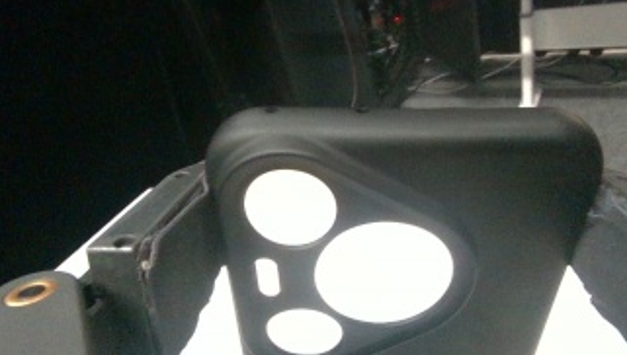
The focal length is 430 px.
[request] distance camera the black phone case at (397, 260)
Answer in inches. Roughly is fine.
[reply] roughly 3 in
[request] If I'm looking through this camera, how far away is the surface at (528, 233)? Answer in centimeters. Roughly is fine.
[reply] roughly 8 cm
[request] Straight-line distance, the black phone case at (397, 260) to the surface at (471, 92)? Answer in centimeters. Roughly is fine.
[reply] roughly 195 cm
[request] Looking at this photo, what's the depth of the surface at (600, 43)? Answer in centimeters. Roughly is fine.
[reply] roughly 136 cm
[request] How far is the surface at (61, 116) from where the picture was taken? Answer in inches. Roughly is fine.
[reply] roughly 46 in
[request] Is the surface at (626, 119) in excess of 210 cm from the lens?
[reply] no
